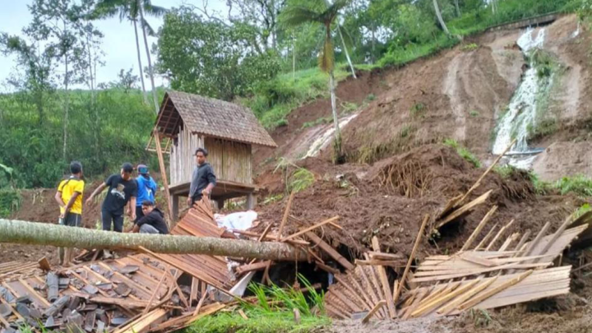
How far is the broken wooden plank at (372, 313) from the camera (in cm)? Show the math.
Endpoints: (384, 300), (362, 323)
True size ≈ 31.8 cm
Apparent size = √((384 - 362)² + (323 - 300)²) = 32 px
Focal length ≈ 680 px
Depth = focal length · true size / apparent size = 680 · 31.8 / 32 = 675.8 cm
